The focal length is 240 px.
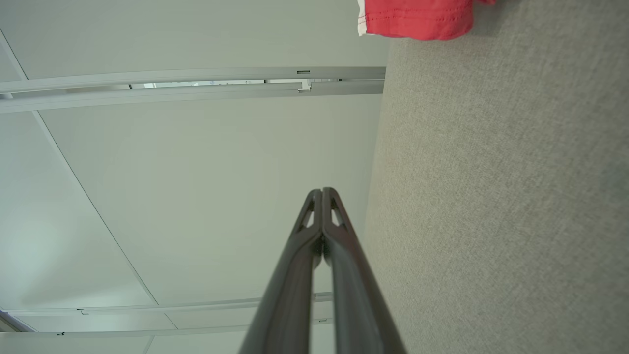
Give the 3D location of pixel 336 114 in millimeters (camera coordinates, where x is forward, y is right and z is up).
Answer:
(730, 65, 191)

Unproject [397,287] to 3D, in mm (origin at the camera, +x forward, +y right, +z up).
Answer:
(324, 111, -146)

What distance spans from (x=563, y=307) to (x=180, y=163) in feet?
2.85

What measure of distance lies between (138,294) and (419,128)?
143.0 cm

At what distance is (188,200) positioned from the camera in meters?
0.85

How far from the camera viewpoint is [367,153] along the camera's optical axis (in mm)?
805

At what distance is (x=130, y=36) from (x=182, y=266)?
873mm

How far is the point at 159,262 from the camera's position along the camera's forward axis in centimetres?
101.3

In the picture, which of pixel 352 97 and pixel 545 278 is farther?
pixel 352 97

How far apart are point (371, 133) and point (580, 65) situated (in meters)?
0.67

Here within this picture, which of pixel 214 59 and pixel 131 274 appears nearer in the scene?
pixel 214 59

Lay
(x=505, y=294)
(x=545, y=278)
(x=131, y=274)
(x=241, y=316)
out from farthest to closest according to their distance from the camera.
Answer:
1. (x=241, y=316)
2. (x=131, y=274)
3. (x=505, y=294)
4. (x=545, y=278)

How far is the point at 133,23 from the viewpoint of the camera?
22.29 inches

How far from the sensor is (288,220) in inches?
36.84

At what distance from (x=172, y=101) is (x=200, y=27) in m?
0.21

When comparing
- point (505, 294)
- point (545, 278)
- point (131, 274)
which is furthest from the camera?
point (131, 274)

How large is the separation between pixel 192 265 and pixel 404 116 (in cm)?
108.1

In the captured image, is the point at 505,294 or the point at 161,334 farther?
the point at 161,334

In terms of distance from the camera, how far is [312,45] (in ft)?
2.07

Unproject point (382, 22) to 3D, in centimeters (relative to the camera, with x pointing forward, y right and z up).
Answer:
(21.0, 6.0, 13.7)

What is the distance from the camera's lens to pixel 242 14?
1.906 feet

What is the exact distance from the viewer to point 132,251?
968 millimetres

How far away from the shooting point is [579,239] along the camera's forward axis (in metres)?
0.11
